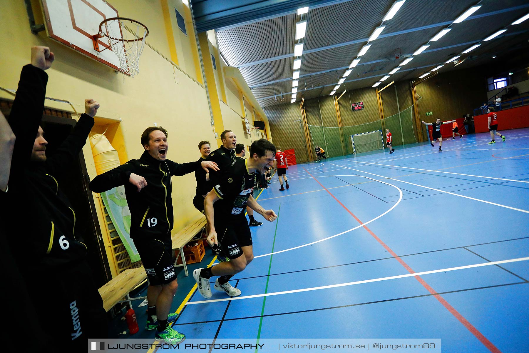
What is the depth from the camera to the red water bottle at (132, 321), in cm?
278.3
